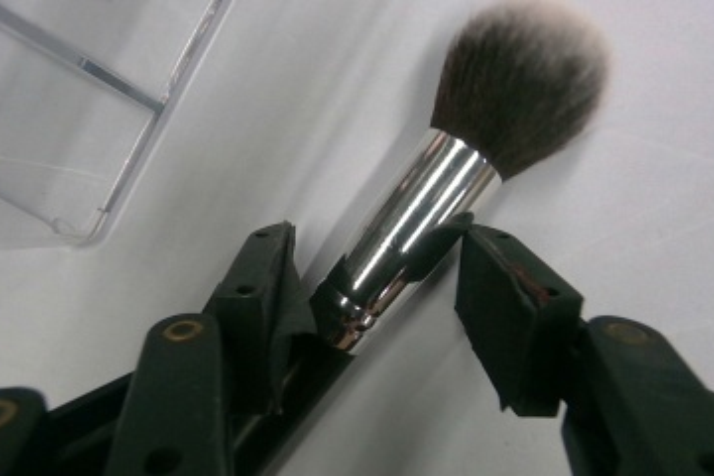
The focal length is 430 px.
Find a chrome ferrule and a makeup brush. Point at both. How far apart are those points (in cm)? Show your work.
Chrome ferrule: at (451, 181), depth ≈ 8.6 cm
Makeup brush: at (522, 76), depth ≈ 8.5 cm
Offset in the image plane ≈ 2.5 cm
Depth offset = 8.6 - 8.5 = 0.1 cm
Distance = √(offset in the image plane² + depth offset²) = √(2.5² + 0.1²) = 2.5 cm
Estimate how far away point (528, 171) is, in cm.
10.6
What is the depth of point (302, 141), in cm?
10.9
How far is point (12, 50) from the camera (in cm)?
11.4
